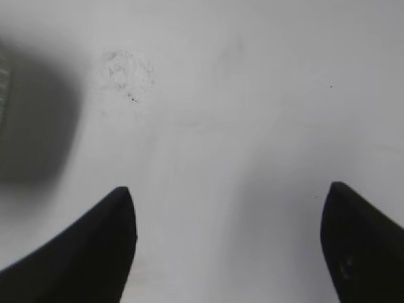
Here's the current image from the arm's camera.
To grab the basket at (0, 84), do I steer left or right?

left

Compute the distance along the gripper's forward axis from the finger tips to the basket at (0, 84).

about 23.6 centimeters

